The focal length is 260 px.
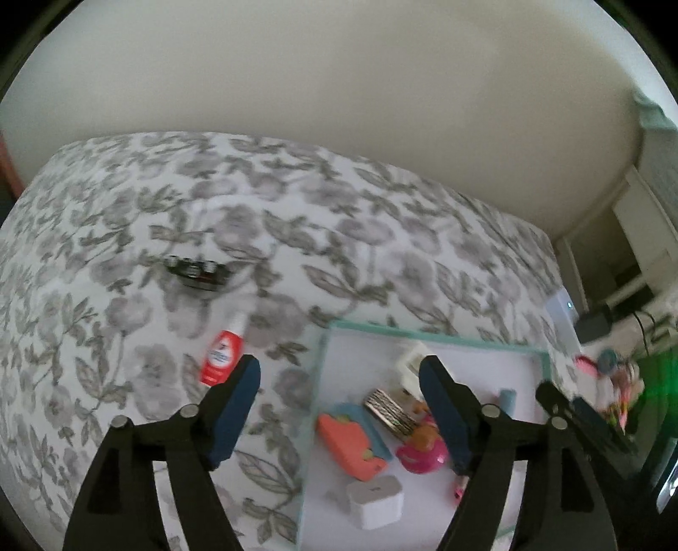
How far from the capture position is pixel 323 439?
0.189 metres

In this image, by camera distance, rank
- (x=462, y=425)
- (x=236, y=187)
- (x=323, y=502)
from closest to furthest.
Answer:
1. (x=462, y=425)
2. (x=323, y=502)
3. (x=236, y=187)

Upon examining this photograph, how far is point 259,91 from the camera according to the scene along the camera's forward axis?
31.9cm

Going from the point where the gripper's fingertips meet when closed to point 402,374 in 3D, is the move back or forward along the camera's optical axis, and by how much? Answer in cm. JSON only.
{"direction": "forward", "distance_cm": 8.8}

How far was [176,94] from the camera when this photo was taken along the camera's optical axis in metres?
0.307

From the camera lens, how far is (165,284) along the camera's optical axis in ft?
0.770

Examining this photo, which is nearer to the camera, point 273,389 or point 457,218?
point 273,389

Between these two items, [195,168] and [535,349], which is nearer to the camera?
[535,349]

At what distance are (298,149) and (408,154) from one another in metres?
0.186

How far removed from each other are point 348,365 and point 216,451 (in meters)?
0.180

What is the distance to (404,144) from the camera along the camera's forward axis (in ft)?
1.248

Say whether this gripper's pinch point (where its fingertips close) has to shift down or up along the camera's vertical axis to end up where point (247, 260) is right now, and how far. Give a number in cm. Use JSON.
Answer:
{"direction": "up", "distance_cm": 6.7}

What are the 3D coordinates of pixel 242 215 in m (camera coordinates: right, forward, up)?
(-0.114, 0.287, 0.091)

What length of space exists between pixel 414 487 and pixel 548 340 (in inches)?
11.68

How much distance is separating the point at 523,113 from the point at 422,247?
31.8 centimetres

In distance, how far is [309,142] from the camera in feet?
1.303

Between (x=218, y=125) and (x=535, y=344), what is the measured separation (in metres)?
0.635

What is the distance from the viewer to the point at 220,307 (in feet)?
0.779

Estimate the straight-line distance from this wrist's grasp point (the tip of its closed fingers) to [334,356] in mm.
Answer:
108

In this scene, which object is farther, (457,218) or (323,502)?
(457,218)

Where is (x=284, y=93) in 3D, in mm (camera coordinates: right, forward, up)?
(-85, 324, 319)

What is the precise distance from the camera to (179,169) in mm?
309

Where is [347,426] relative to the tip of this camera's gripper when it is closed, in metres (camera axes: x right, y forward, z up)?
(0.008, 0.060, -0.074)

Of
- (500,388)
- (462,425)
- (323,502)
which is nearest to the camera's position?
(462,425)

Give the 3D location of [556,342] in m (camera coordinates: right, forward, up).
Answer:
(0.348, 0.301, -0.081)

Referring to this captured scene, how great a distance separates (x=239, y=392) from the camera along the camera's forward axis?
0.284 ft

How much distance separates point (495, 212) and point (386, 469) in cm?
43.6
